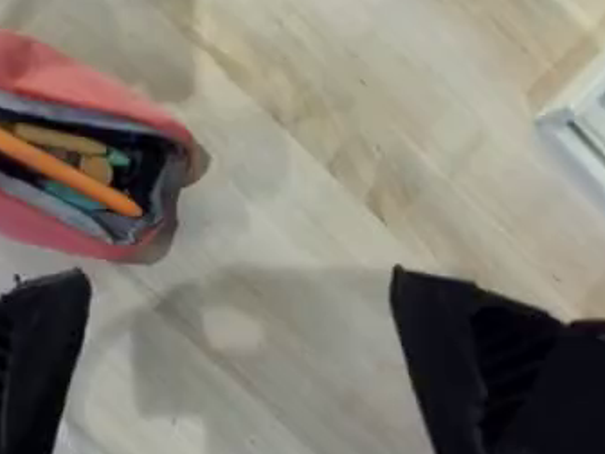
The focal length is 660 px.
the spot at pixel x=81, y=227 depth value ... 32 cm
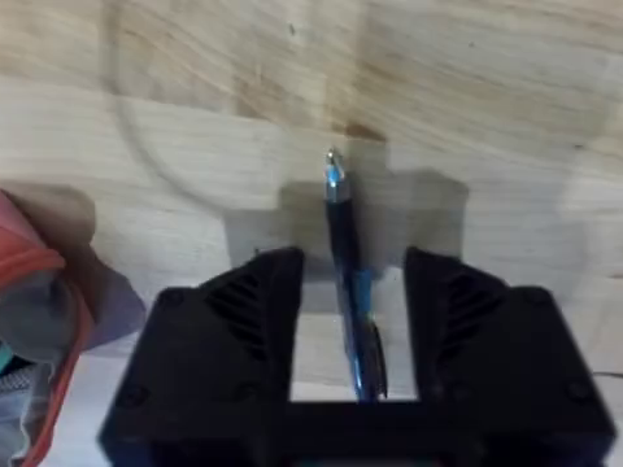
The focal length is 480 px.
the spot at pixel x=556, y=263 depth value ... 20 cm
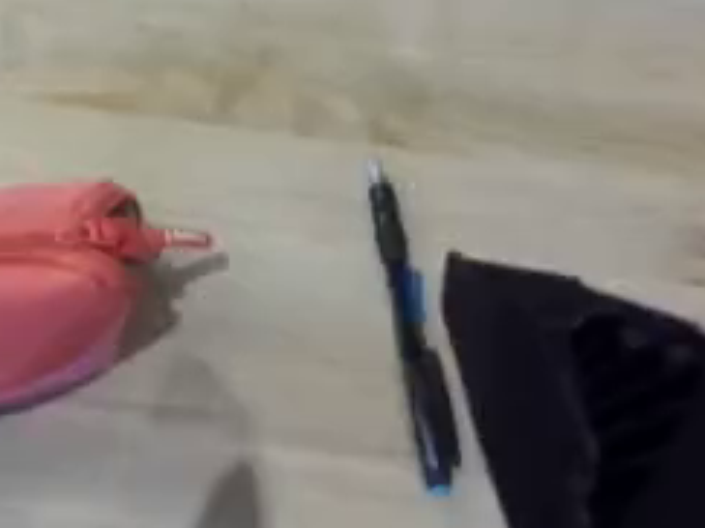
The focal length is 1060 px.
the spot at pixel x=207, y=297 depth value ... 45 cm
